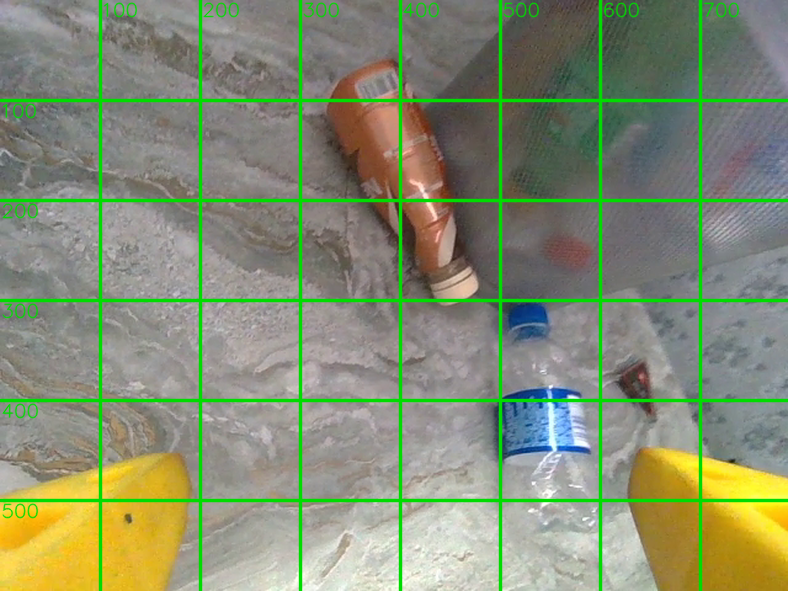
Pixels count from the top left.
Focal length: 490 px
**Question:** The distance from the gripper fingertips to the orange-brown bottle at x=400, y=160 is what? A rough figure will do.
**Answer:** About 24 cm straight-line.

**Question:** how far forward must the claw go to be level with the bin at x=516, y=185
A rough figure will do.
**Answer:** Approx. 25 cm.

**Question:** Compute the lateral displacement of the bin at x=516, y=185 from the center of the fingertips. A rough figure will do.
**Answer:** Roughly 7 cm to the right for the bin at x=516, y=185.

